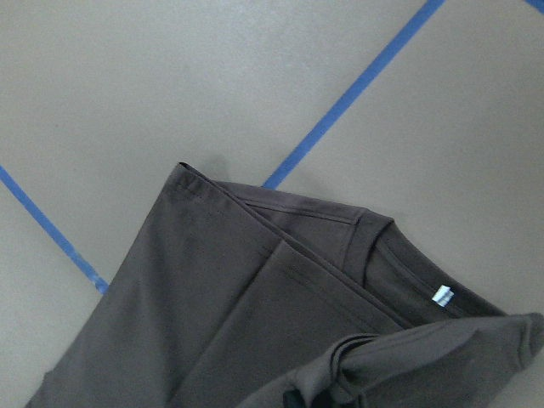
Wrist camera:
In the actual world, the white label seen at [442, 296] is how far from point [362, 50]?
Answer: 188 millimetres
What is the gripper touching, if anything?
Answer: No gripper is clearly visible
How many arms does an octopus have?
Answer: Eight
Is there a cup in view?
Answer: No, there is no cup in view.
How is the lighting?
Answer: The lighting is rather dim, but the scene is still easy to make out.
